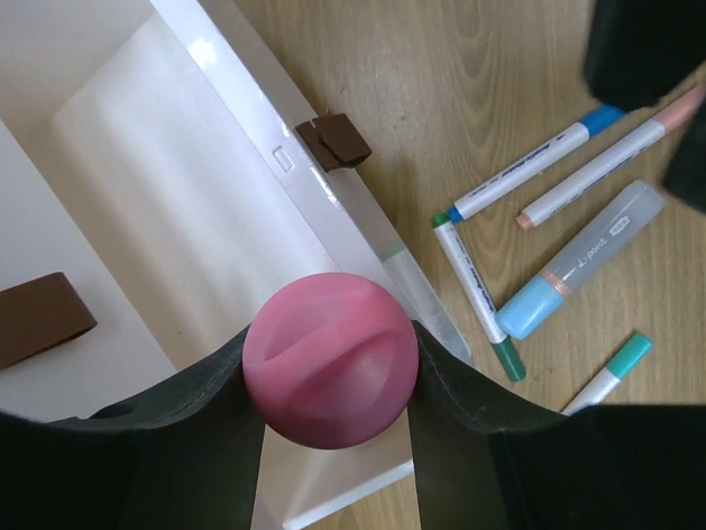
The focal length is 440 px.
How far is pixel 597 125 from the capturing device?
0.831ft

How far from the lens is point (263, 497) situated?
0.605 feet

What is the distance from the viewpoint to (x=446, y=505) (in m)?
0.077

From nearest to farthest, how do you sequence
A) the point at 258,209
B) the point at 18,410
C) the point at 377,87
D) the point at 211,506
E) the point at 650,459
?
the point at 650,459 < the point at 211,506 < the point at 18,410 < the point at 258,209 < the point at 377,87

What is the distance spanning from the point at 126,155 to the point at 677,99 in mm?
308

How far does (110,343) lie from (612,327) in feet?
0.924

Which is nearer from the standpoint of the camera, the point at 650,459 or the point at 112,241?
the point at 650,459

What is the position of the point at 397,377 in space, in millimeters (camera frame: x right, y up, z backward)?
(9, -23, -91)

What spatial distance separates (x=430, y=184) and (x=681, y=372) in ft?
0.658

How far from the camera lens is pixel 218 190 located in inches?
8.92

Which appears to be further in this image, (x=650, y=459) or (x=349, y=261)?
(x=349, y=261)

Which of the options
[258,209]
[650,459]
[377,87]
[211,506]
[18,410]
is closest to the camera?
[650,459]

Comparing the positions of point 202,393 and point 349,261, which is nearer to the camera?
point 202,393

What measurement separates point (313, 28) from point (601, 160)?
0.196 m

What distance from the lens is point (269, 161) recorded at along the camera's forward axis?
0.151 metres

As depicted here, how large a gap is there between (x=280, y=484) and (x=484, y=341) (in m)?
0.163

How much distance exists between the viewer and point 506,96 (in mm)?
268

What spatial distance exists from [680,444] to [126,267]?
0.857 ft

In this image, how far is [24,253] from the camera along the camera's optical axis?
143 mm

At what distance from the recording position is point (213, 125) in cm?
22.1

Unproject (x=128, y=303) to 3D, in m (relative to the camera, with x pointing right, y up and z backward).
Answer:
(-0.086, -0.015, -0.168)

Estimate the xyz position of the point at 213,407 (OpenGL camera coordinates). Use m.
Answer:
(-0.026, -0.027, -0.082)

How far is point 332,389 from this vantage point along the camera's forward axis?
8.7 cm
